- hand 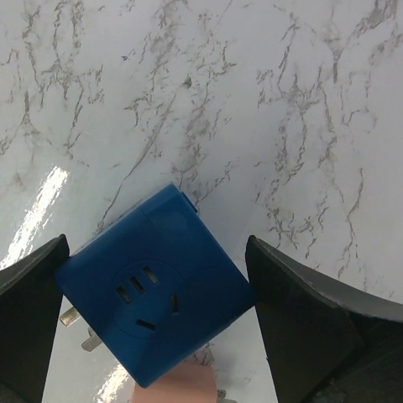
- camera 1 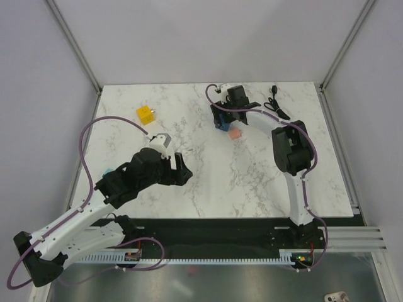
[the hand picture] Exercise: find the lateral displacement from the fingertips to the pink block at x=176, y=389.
0.9 cm to the right.

